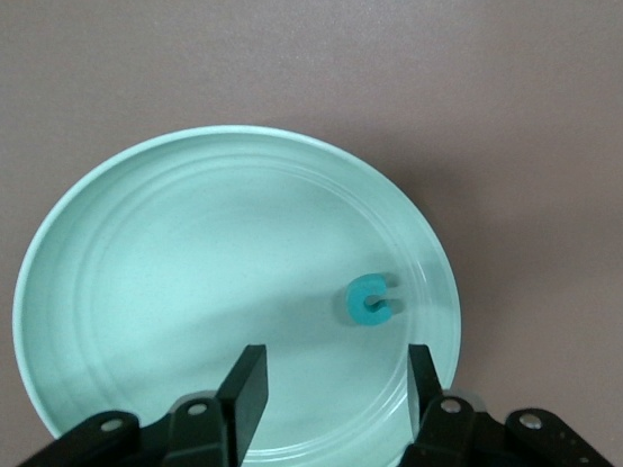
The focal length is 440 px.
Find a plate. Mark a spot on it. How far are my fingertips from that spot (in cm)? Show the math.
Where the fingertips would meet: pixel (335, 366), depth: about 16.4 cm
Plate: pixel (114, 263), depth: about 20.6 cm
Forward = object depth - fingertip depth = 20.6 - 16.4 = 4.2 cm
Right of the fingertips: about -10.8 cm
Down from the fingertips: about -3.3 cm
Straight-line distance = sqrt(forward^2 + right^2 + down^2) = sqrt(4.2^2 + (-10.8)^2 + (-3.3)^2) = 12.0 cm
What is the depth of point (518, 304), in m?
0.23
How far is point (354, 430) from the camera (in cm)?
22.8
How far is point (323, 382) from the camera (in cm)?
22.8
